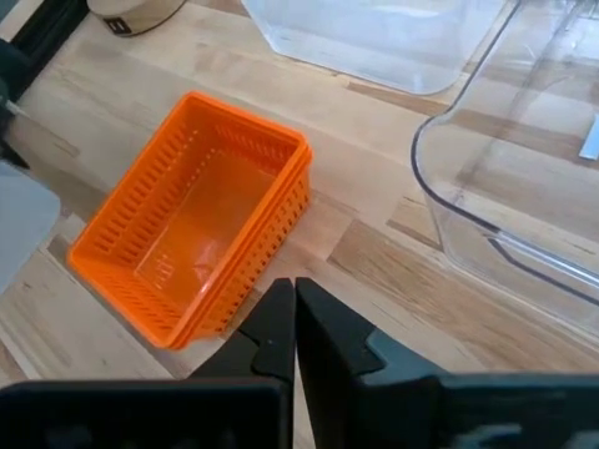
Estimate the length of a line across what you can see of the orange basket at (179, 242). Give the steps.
Actual size: about 15.4 cm
Edges: (126, 318), (267, 121)
Size in pixels = sqrt((267 - 126)^2 + (318 - 121)^2) = 242 px
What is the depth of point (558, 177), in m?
0.255
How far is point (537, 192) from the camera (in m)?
0.257
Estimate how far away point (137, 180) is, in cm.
30.4
